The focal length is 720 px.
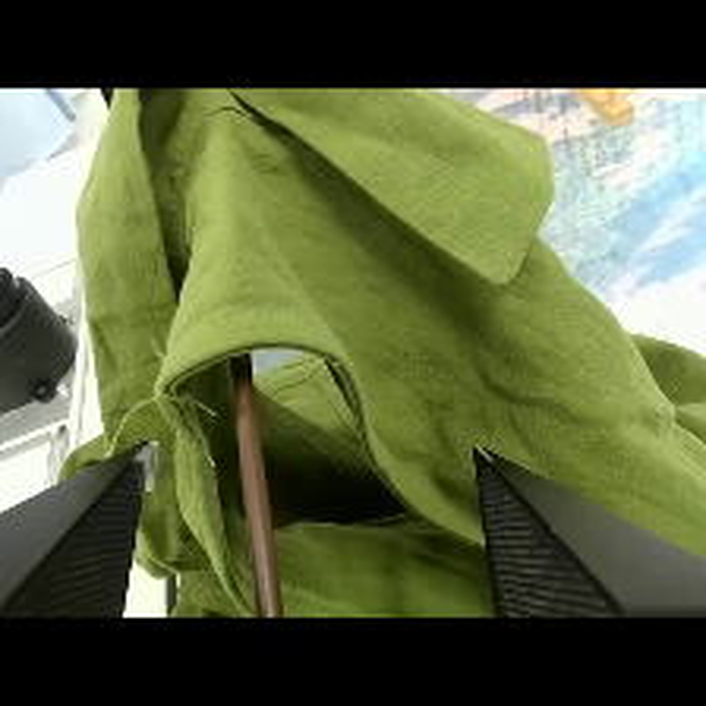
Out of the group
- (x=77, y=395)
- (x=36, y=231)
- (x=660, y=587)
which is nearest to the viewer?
(x=660, y=587)

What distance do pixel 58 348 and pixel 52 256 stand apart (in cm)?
27.1

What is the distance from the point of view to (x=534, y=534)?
108 millimetres

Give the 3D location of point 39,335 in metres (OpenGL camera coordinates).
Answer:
(-0.239, 0.050, -0.649)

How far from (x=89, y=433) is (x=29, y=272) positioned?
1.183 feet

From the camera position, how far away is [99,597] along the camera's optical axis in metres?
0.121

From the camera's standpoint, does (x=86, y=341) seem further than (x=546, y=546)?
Yes

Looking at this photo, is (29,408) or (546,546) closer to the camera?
(546,546)

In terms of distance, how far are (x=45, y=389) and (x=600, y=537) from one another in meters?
0.623

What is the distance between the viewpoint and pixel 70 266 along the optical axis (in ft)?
2.809

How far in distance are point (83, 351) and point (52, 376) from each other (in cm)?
4.7

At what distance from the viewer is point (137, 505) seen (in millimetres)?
135

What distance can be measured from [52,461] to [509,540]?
0.553 metres

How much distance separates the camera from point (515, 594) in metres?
0.123

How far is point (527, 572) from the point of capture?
116 mm

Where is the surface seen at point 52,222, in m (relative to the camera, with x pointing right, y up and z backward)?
(-0.341, 0.227, -0.971)

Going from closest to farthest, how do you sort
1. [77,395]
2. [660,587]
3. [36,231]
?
[660,587] → [77,395] → [36,231]

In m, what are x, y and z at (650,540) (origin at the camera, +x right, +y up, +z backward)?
(0.048, -0.021, -0.101)

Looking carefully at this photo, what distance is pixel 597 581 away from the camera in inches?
3.73

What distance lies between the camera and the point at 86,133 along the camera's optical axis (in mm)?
1164

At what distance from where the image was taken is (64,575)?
11.4 cm
